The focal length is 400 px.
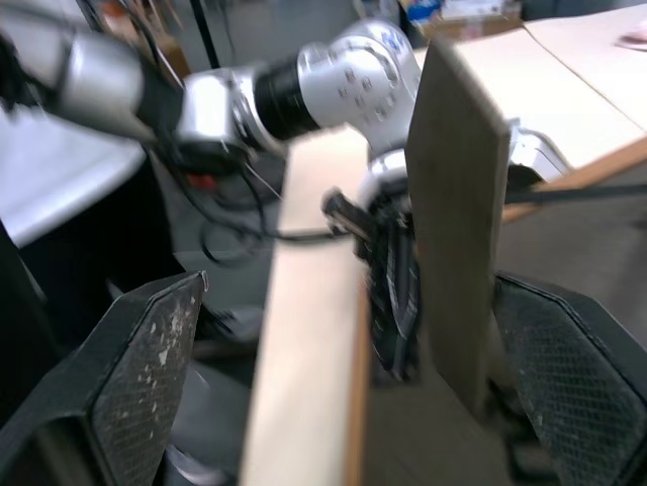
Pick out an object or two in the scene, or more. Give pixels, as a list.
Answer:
- stand [455, 223]

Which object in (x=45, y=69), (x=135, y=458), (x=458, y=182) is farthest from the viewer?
(x=45, y=69)

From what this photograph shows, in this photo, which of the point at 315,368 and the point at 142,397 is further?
the point at 315,368

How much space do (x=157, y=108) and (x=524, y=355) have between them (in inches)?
11.50

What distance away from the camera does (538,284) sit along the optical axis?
8.4 cm

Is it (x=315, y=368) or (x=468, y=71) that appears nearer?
(x=468, y=71)

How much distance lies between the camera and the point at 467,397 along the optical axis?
0.133m

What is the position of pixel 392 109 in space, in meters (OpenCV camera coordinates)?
(0.050, -0.088, 0.265)

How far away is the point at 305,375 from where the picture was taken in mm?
278

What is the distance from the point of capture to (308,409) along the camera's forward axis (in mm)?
257

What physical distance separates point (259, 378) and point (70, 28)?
263 millimetres

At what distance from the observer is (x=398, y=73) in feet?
0.832

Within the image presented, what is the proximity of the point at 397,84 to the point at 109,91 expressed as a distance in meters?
0.194

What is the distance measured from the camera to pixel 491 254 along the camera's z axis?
91 millimetres

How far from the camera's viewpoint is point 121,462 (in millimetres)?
61

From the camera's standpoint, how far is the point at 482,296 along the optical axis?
3.80 inches

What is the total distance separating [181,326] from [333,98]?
0.216m

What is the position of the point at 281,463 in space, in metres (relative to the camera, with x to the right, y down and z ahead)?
(-0.022, 0.131, 0.236)
